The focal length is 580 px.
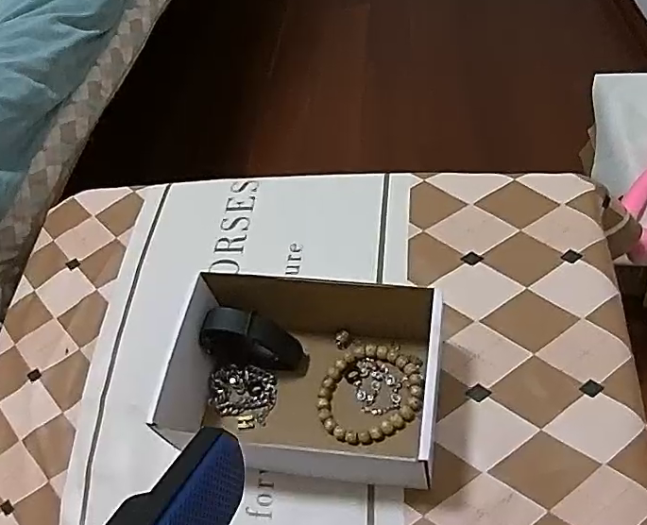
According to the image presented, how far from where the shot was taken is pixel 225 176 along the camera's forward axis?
4.077 feet

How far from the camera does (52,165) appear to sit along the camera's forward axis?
69.5cm

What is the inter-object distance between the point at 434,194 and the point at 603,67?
41.49 inches

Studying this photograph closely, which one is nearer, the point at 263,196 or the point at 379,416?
the point at 379,416

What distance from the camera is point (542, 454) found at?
362 mm

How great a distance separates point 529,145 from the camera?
45.52 inches

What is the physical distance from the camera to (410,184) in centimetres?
53.1

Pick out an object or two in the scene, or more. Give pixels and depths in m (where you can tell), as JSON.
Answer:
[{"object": "black band", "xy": [252, 334]}, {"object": "shallow white cardboard box", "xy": [177, 372], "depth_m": 0.390}, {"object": "table", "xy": [536, 476], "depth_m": 0.355}, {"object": "wooden bead bracelet", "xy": [372, 405]}]

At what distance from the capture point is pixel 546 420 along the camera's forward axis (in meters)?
0.376

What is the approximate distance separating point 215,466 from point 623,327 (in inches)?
15.53

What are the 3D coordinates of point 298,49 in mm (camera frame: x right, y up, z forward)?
(-87, 563, 1496)

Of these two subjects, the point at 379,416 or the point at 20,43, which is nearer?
the point at 379,416

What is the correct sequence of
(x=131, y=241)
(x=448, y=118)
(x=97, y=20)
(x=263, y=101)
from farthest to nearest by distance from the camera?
(x=263, y=101) > (x=448, y=118) > (x=97, y=20) > (x=131, y=241)

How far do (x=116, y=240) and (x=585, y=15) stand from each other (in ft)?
4.776

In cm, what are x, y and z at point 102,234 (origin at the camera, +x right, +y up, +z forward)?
(-22.7, 2.8, 56.2)

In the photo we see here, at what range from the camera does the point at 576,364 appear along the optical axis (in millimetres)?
396

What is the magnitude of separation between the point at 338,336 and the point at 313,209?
0.464 ft

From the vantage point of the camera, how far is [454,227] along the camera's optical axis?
0.492 meters
